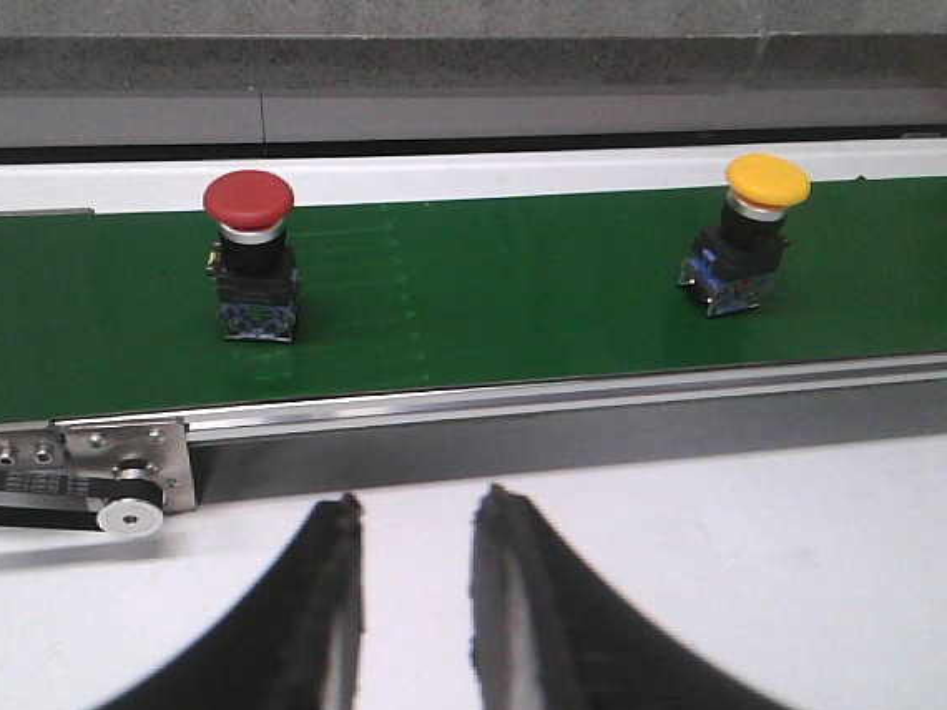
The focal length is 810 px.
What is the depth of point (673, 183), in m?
0.633
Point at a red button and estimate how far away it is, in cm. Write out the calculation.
Location: (243, 200)
Edge pixels: (205, 200), (293, 200)
Size in pixels = 293 - 205 = 88 px
Actual size: about 3.7 cm
Distance = focal length * actual size / size in pixels = 810 * 3.7 / 88 = 34.1 cm
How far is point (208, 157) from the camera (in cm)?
62.4
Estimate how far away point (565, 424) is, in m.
0.457
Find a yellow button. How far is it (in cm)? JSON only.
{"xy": [768, 182], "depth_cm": 38.3}
